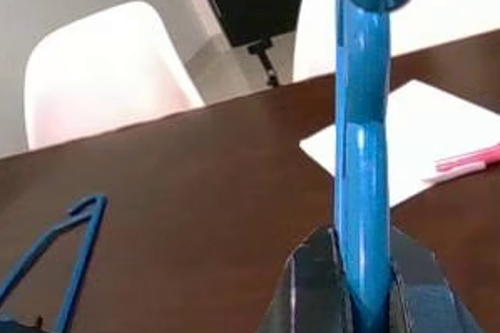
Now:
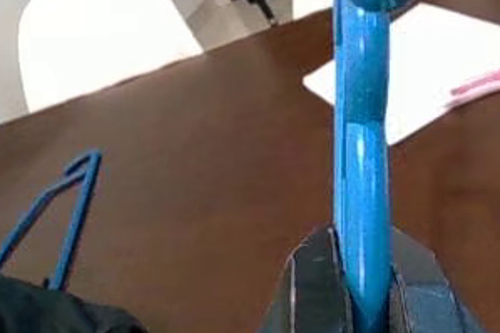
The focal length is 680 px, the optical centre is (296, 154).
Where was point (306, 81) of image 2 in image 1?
[303, 144]
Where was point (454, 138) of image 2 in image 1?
[436, 212]
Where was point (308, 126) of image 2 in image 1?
[304, 188]
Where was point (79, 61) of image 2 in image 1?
[82, 103]
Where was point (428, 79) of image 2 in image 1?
[417, 151]
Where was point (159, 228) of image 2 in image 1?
[153, 276]
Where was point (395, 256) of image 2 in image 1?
on the gripper
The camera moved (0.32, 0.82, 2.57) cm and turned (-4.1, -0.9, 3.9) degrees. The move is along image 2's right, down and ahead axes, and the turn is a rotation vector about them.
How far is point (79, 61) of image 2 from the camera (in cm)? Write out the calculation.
Same point in image 1: (82, 103)
Lens distortion: small
Corrected for the turn = (82, 103) rotated by (4.1, 0.9, -3.9) degrees = (88, 69)
Disparity in x = 88 − 79 = 9 px, too small to triangulate
Depth by eye ≈ 88.2 cm
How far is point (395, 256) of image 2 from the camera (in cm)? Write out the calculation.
Same point in image 1: it moves with the camera, so can't triangulate
Depth by eye ≈ 9.1 cm
